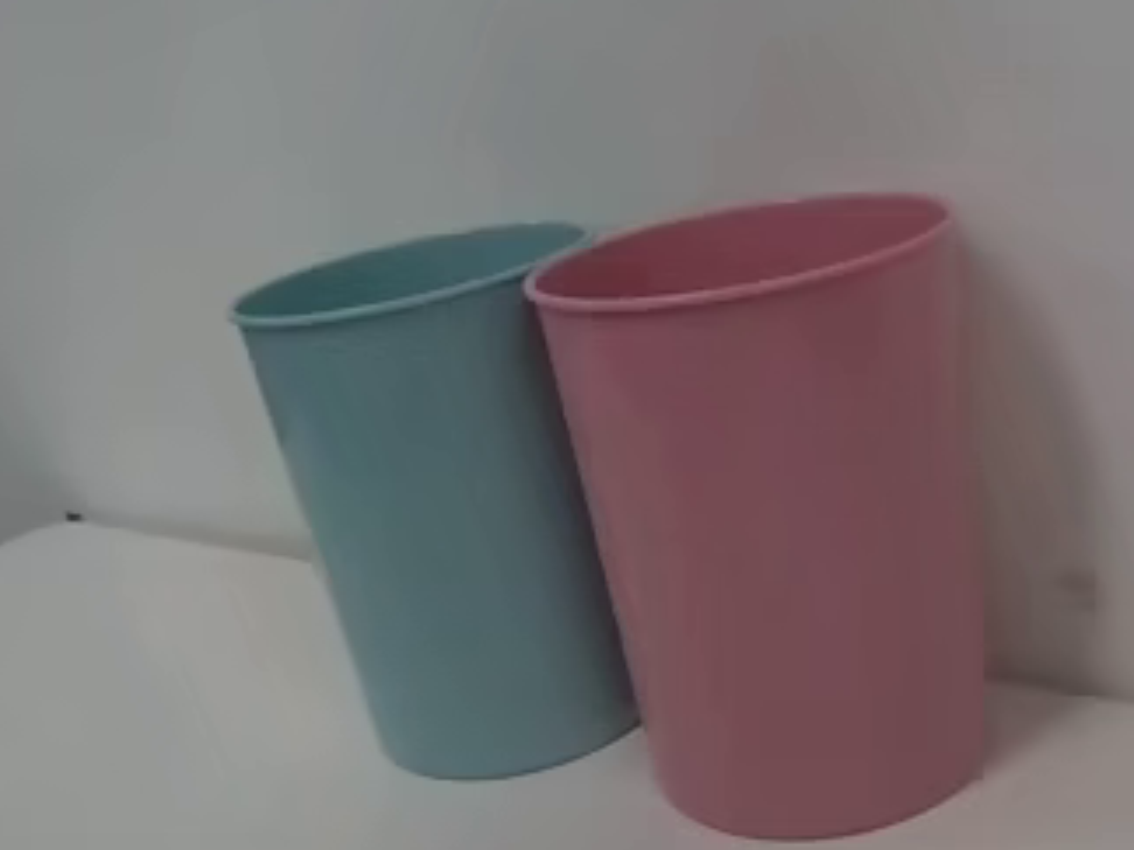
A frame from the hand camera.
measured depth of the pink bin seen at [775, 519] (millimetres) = 489
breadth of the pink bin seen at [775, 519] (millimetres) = 149
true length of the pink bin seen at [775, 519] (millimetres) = 271
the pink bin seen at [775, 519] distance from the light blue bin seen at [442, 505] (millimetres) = 162
